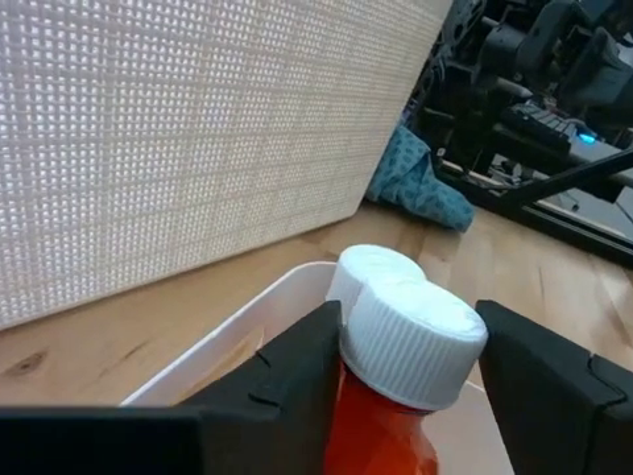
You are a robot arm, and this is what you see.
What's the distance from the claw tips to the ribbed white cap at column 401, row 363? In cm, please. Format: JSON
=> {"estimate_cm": 2.4}
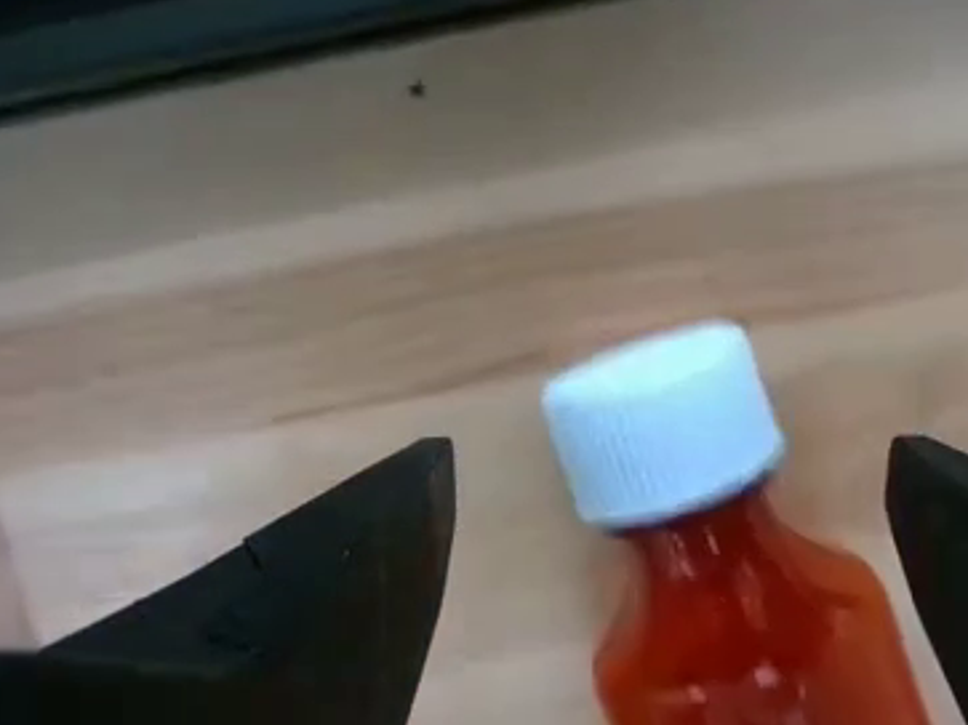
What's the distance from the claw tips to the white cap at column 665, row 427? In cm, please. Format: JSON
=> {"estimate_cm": 0.8}
